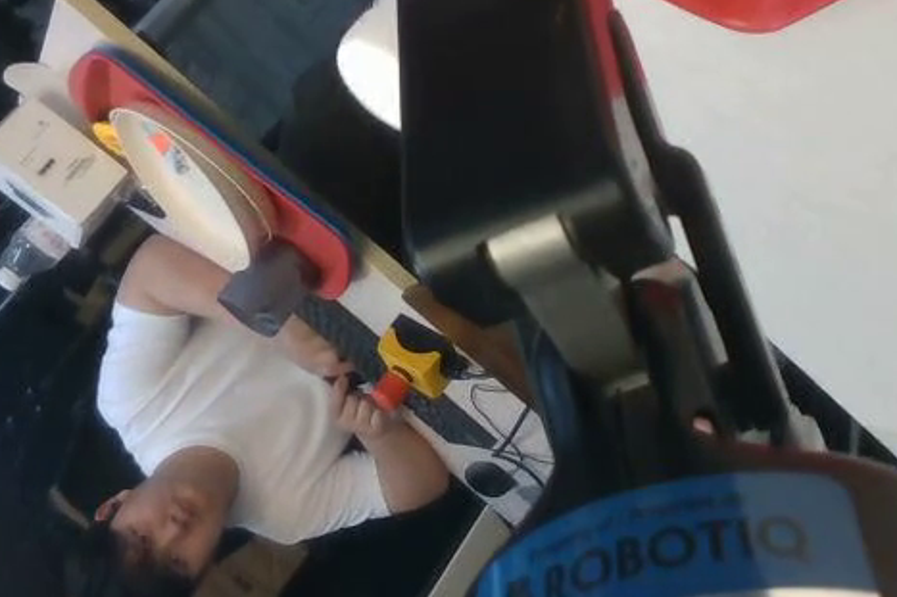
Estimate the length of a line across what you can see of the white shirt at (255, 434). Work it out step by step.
Actual size ≈ 53.4 cm
Opposite edges: (106, 350), (387, 509)
Apparent size = √((387 − 106)² + (509 − 350)²) = 323 px
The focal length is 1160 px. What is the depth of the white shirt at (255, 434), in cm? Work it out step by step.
Depth = focal length × actual size ÷ apparent size = 1160 × 53.4 ÷ 323 = 191.8 cm
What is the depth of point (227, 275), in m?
1.748
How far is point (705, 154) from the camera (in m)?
0.658
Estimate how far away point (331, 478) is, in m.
2.009
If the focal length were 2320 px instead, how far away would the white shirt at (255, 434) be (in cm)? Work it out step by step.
Depth = focal length × actual size ÷ apparent size = 2320 × 53.4 ÷ 323 = 383.6 cm
